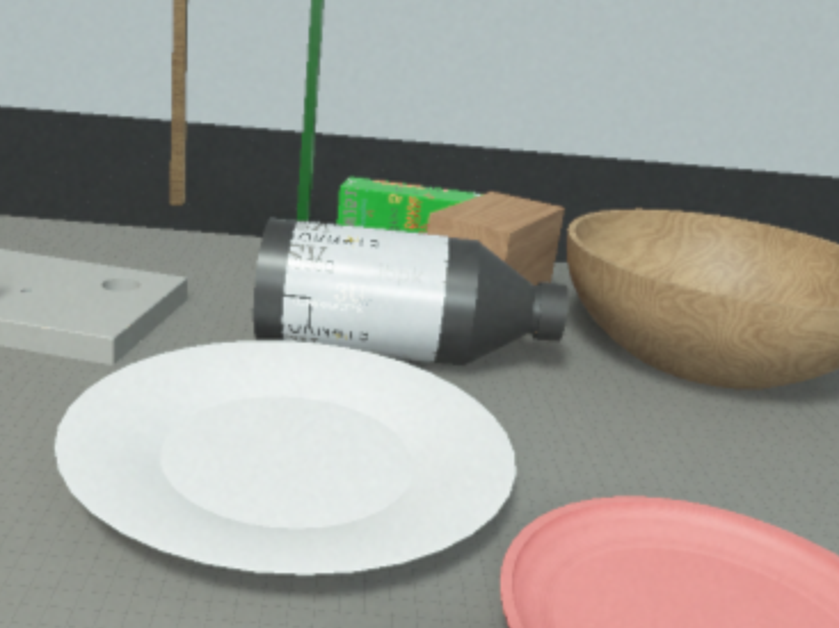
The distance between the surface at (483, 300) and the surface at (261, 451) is 13.8 cm.
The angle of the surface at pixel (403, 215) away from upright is 0°.
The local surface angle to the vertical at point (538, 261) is 0°.
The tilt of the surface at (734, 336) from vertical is 18°.
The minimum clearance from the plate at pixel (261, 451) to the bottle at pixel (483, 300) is 0.5 cm.
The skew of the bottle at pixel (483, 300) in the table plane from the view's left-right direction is 1°.
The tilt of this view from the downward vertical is 69°.
